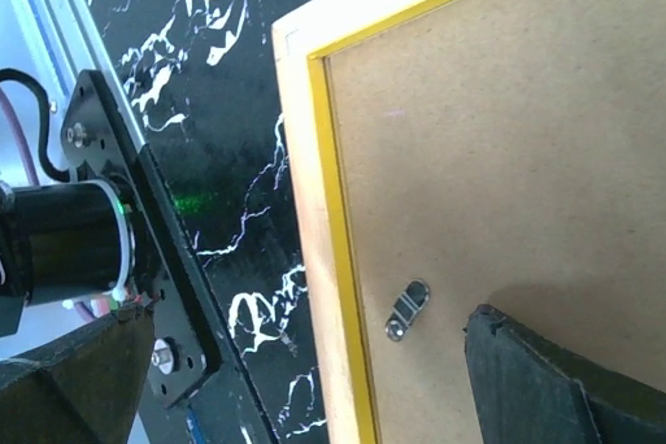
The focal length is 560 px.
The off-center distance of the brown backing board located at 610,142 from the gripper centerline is 0.069m right.
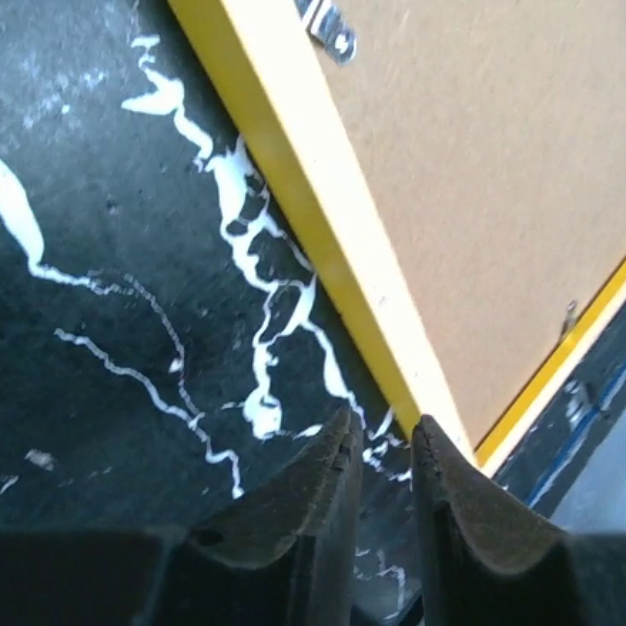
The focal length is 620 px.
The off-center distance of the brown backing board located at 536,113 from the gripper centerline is 0.052m right.
